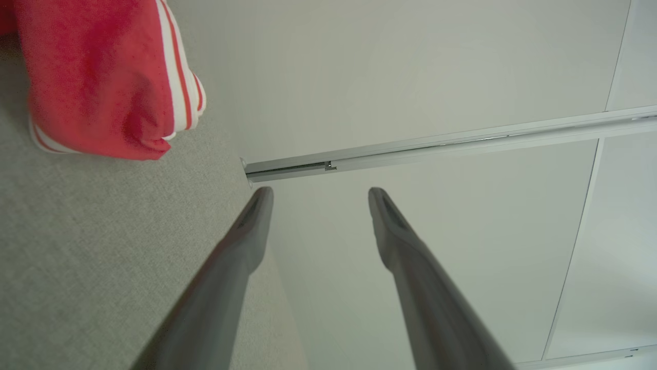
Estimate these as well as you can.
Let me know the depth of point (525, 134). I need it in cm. Looks like 70.6cm.
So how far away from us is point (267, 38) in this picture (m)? The depth is 0.624m.
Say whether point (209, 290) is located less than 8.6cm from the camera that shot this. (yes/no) yes
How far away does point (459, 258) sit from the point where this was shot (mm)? Around 886mm.
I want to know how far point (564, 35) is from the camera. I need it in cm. About 59.9cm from the camera.
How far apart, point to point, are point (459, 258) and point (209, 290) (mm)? Approximately 990mm.
